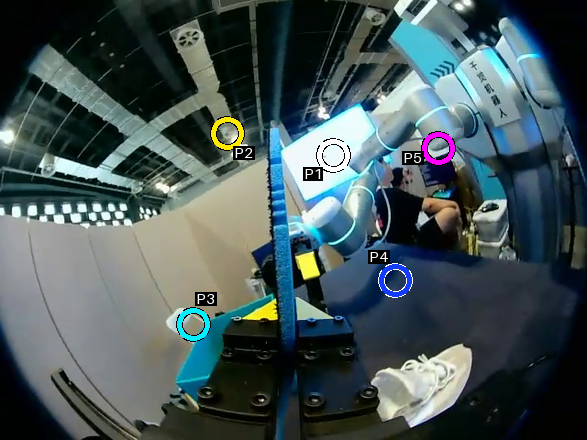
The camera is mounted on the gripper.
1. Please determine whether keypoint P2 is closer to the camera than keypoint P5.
No
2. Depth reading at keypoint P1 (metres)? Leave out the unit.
1.85
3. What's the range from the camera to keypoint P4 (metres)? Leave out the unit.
0.62
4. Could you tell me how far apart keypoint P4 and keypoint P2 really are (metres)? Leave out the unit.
6.46
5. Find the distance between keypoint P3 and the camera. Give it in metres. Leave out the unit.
2.11
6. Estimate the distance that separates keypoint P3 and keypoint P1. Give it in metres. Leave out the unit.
2.69
